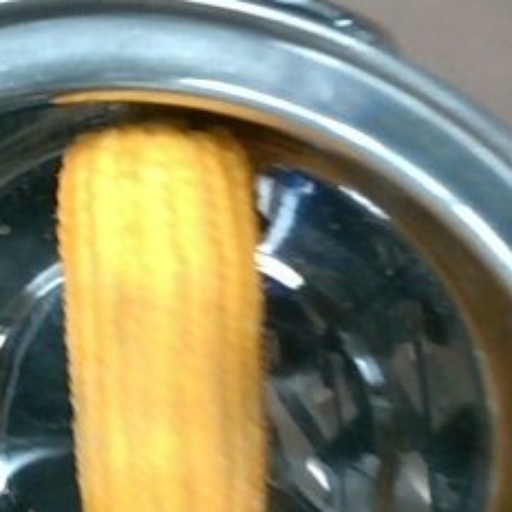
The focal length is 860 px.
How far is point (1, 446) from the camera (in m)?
0.26
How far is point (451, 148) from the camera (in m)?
0.15
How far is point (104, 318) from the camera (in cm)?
16.5
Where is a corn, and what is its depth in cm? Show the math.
Location: (155, 208)
Opposite edges: (74, 421), (263, 406)
Size in the image = sqrt((263 - 74)^2 + (421 - 406)^2) = 190 px
Real size: about 3.8 cm
Distance = focal length * real size / size in the image = 860 * 3.8 / 190 = 17.2 cm
